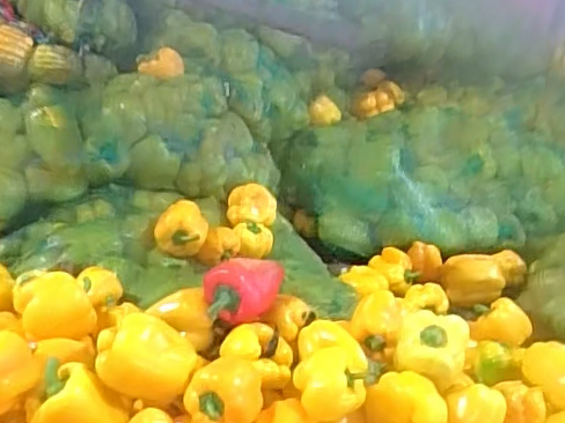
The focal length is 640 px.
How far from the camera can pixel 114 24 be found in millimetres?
1375

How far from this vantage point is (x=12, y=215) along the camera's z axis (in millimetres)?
1071

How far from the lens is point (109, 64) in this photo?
1400 mm

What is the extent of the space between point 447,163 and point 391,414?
2.634 feet

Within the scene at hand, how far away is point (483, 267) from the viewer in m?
1.237

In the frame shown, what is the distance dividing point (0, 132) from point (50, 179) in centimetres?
11.2

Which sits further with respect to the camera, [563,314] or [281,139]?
[281,139]

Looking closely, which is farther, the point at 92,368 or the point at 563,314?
the point at 563,314

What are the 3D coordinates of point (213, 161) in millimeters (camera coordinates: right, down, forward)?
(-126, -92, 1183)

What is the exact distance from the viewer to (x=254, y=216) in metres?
1.142

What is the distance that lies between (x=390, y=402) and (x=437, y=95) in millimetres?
1237

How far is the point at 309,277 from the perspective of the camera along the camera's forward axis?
3.462 feet

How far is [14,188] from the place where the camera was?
42.33 inches

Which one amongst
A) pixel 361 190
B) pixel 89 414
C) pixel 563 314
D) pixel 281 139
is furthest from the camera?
pixel 281 139

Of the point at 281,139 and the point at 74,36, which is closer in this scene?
the point at 74,36

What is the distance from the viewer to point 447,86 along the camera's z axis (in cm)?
181.7

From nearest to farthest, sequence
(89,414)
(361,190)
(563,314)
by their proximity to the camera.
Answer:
(89,414), (563,314), (361,190)

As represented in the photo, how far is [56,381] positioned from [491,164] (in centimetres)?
106.9

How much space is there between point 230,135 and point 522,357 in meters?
0.654

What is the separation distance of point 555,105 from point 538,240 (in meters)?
0.465

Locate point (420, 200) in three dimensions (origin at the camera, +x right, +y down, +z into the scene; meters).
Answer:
(0.285, -0.023, 1.329)

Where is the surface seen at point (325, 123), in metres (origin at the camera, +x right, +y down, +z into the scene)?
(0.106, -0.217, 1.587)

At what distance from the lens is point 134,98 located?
45.20 inches
